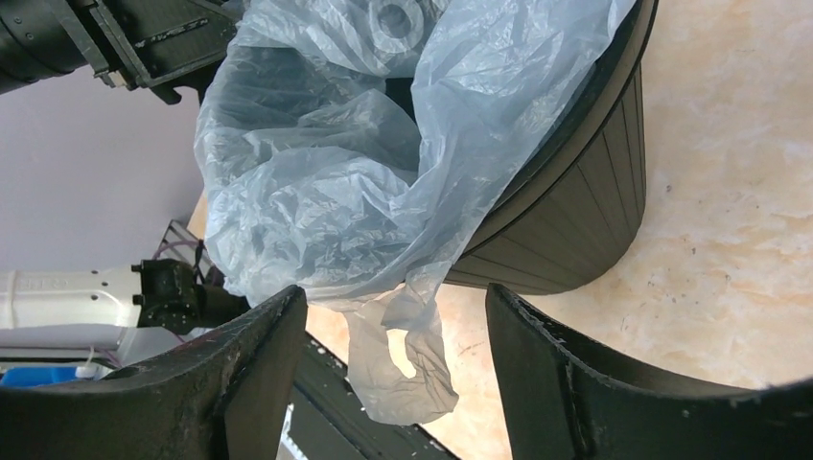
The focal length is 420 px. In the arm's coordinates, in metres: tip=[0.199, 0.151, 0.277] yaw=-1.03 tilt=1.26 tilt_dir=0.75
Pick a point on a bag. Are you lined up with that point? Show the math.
Bag: at (331, 230)
Where the gripper would land if it went straight down: (408, 293)
Gap right in the picture ~ -0.025 m
Gap up in the picture ~ 0.026 m
Picture right, in the arm's axes = (cos(yaw), sin(yaw)) = (cos(-1.03), sin(-1.03)) = (0.515, -0.857)
Picture up, in the arm's axes = (-sin(yaw), cos(yaw)) = (0.857, 0.515)
Move = gap right * picture right + gap up * picture up = -0.025 * (0.515, -0.857) + 0.026 * (0.857, 0.515) = (0.009, 0.035) m
New position = tip + move = (0.199, 0.151) + (0.009, 0.035) = (0.208, 0.186) m
Length of the move = sqrt(0.009**2 + 0.035**2) = 0.036 m
Lined up (within 0.02 m)? 0.036 >= 0.02, so no
